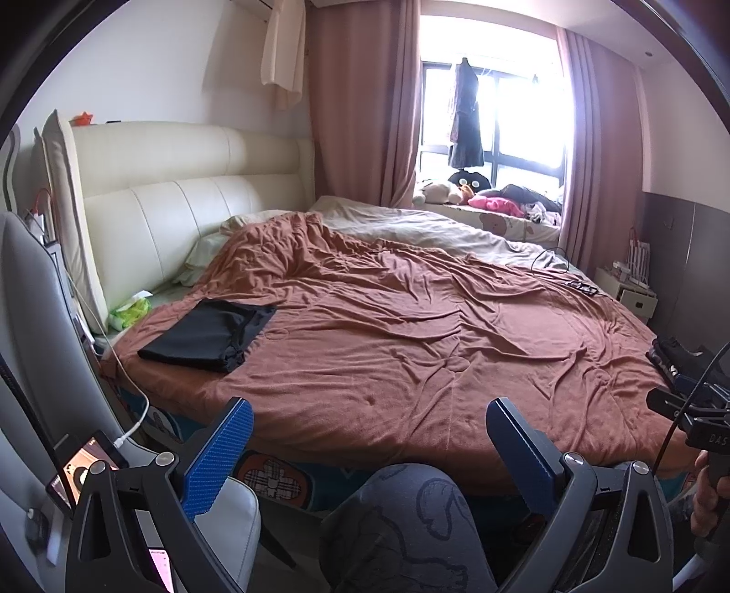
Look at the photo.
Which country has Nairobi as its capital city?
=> Kenya
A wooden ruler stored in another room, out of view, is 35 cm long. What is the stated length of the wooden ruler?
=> 35 cm
If you measured straight from pixel (423,178) to the cream headboard @ (173,214) with a ruler, what would you get?
=> 219 cm
Give me the range from the camera to the folded garment @ (208,332).
=> 58 cm
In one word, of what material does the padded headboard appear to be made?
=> Leather
Order pixel (136,239) and the cream headboard @ (173,214) by distance to the camera: which is closest?
=> pixel (136,239)
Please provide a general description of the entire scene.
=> The photograph shows a bedroom with a large bed covered by a reddish-brown sheet, facing a bright window framed by pink curtains. Soft toys rest on the window ledge, and a dark article hangs in front of the glass. Two dark gripper jaws with blue ribbed pads appear in the foreground, near a person's knee and a grey chair.
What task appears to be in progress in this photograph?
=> Folding clothes
